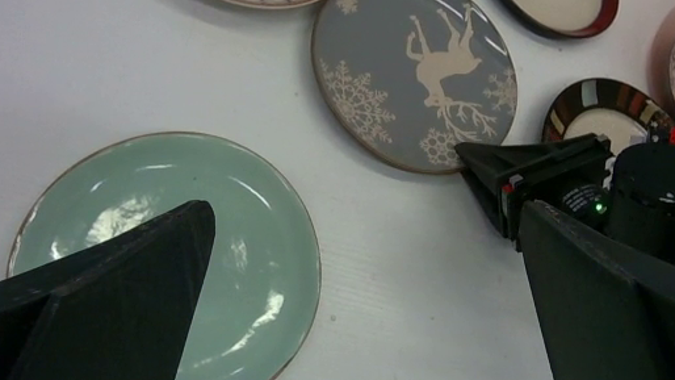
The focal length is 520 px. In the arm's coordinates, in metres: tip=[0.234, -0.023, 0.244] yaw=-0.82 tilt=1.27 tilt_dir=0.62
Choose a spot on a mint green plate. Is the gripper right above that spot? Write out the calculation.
Mint green plate: at (258, 304)
Where the gripper would land: (250, 292)
Offset right in the picture ≈ 0.006 m
Offset up in the picture ≈ -0.008 m
Picture right, in the arm's axes = (cos(yaw), sin(yaw)) = (cos(-0.82), sin(-0.82)) = (0.682, -0.731)
Picture up, in the arm's axes = (-sin(yaw), cos(yaw)) = (0.731, 0.682)
Move = offset right × picture right + offset up × picture up = 0.006 × (0.682, -0.731) + (-0.008) × (0.731, 0.682) = (-0.002, -0.010) m
New position = tip + move = (0.234, -0.023) + (-0.002, -0.010) = (0.232, -0.033) m
Distance to move = √((-0.002)² + (-0.010)²) = 0.010 m
Lined up (within 0.02 m)? 0.010 < 0.02, so yes
